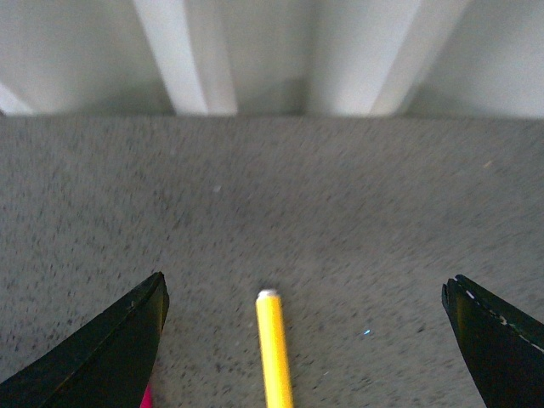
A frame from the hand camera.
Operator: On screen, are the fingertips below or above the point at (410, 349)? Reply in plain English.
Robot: In the image, the fingertips are above the point at (410, 349).
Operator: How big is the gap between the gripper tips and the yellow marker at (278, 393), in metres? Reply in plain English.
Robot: The Euclidean distance from the gripper fingertips to the yellow marker at (278, 393) is 0.143 metres.
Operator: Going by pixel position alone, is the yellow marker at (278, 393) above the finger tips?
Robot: No.
